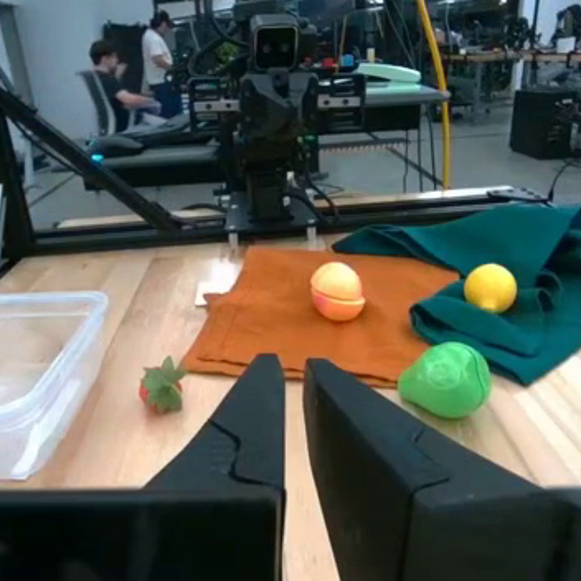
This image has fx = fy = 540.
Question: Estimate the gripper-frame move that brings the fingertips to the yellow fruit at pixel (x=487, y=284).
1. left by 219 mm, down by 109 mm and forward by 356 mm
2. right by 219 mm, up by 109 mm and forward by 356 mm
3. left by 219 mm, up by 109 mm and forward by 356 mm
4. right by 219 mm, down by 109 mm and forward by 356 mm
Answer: 4.

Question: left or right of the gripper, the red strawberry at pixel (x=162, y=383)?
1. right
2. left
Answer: 2.

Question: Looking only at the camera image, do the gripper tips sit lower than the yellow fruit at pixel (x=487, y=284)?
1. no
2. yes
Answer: 2.

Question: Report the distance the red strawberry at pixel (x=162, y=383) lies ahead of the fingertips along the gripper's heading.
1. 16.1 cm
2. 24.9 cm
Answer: 2.

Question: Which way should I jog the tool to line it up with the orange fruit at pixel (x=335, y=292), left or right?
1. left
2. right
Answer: 2.

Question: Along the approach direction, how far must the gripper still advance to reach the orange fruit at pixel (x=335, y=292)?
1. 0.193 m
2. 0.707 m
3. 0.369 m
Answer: 3.

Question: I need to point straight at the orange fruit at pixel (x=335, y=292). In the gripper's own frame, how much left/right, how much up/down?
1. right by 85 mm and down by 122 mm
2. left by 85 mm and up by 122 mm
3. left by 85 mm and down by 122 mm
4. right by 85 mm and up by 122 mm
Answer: 1.

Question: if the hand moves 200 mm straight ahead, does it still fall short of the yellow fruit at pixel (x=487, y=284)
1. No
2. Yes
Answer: 2.

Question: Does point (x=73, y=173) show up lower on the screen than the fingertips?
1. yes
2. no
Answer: 2.

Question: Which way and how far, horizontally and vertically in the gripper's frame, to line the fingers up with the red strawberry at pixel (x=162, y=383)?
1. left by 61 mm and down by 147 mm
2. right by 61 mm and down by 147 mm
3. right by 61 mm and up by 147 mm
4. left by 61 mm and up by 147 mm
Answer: 1.

